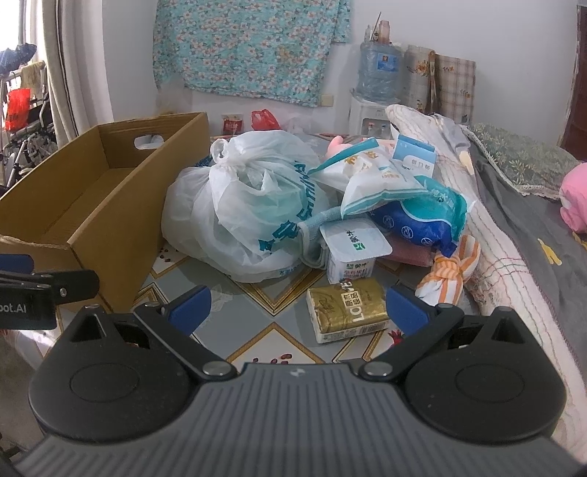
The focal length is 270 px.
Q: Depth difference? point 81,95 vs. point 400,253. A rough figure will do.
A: approx. 80cm
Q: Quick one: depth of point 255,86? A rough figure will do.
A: approx. 169cm
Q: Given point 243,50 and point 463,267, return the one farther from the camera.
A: point 243,50
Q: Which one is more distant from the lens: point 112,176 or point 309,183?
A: point 112,176
